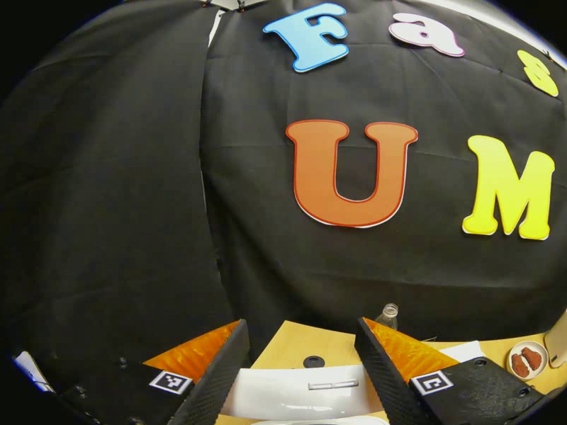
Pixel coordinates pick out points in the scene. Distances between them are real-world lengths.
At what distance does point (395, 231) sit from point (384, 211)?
6.1 cm

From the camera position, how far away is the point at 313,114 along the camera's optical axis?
0.50 m

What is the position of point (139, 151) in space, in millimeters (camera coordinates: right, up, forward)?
(-348, 170, 444)

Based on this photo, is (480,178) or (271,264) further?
(271,264)

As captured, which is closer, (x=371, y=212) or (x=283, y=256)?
(x=371, y=212)

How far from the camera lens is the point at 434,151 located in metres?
0.41

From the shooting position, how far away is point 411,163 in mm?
438

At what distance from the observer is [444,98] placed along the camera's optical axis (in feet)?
1.22

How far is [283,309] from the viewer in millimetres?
614

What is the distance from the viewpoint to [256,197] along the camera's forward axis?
0.57m

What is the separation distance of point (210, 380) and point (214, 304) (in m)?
0.63

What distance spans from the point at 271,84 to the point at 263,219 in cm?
41.8

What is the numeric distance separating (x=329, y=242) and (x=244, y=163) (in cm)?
30.9

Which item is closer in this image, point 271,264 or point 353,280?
point 353,280

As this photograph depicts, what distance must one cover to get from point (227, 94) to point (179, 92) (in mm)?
137

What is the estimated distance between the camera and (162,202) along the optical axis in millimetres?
506

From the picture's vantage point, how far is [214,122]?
56.3 cm

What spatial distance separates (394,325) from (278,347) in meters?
0.29

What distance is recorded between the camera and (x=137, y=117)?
0.42 m

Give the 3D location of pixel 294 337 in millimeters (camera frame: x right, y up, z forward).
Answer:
(20, -366, 501)

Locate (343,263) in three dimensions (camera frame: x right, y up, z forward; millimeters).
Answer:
(145, -140, 525)
